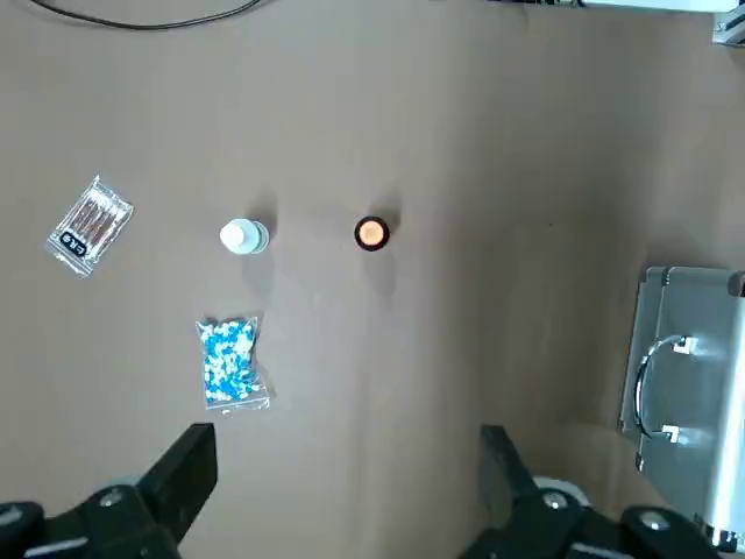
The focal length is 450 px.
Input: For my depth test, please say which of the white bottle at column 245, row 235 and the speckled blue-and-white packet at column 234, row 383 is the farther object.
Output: The speckled blue-and-white packet
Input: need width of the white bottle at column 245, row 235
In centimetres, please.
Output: 4.4 centimetres
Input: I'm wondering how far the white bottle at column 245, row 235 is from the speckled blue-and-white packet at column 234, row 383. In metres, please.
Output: 0.231 metres
